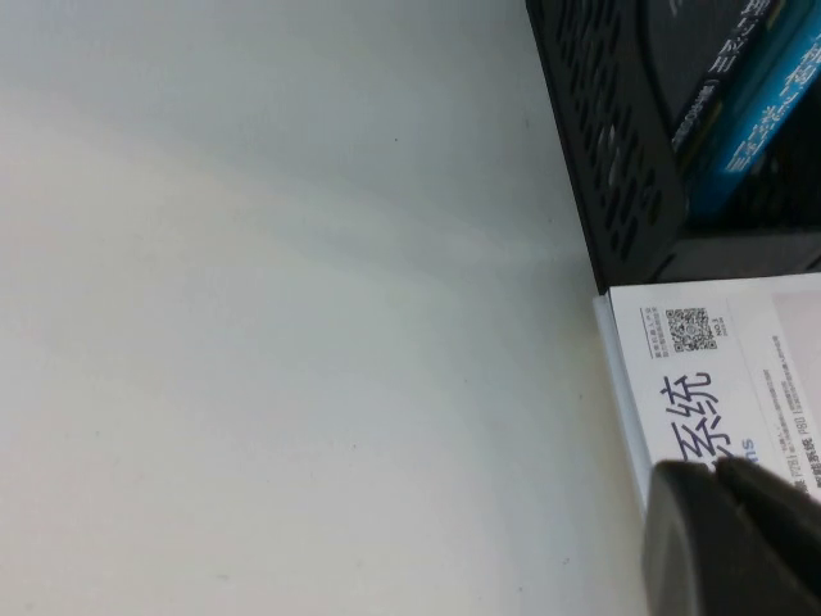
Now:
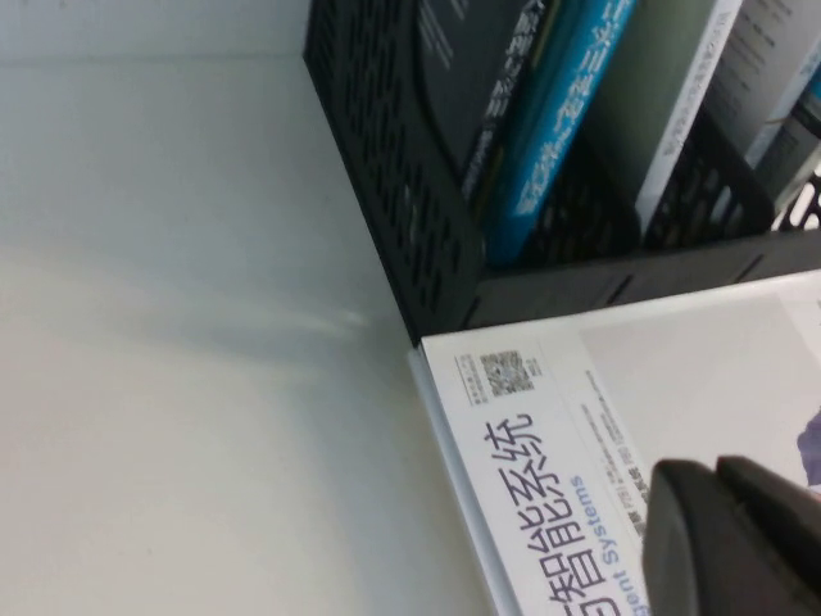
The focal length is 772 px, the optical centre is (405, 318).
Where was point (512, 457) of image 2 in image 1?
[686, 413]
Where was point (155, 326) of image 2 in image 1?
[359, 244]
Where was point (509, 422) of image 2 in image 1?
[688, 379]
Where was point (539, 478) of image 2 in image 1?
[711, 436]
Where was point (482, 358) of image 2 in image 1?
[668, 313]
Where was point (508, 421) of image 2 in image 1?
[686, 378]
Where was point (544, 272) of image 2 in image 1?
[747, 235]
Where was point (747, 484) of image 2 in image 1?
on the gripper
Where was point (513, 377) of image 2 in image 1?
[697, 335]
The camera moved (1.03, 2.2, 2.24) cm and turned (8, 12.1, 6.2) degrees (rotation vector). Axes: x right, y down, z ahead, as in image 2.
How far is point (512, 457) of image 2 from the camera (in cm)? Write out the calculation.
In image 1: (686, 413)
Lens distortion: small
Without the rotation = (686, 413) rotated by (-8, -12.1, -6.2) degrees = (531, 495)
Disparity in y = 495 - 457 = 38 px
Pixels from centre = 495 - 318 = 177 px
Depth = (focal length * move down - pixels from centre * move ahead) / disparity = (772 * 2.2 - 177 * 2.24) / 38 = (1698.4 - 396.48) / 38 = 1301.92 / 38 = 34.3 cm
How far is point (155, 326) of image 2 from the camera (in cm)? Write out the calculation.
In image 1: (359, 244)
Lens distortion: small
Without the rotation = (359, 244) rotated by (-8, -12.1, -6.2) degrees = (189, 366)
Disparity in y = 366 - 326 = 40 px
Pixels from centre = 366 - 318 = 48 px
Depth = (focal length * move down - pixels from centre * move ahead) / disparity = (772 * 2.2 - 48 * 2.24) / 40 = (1698.4 - 107.52) / 40 = 1590.88 / 40 = 39.8 cm
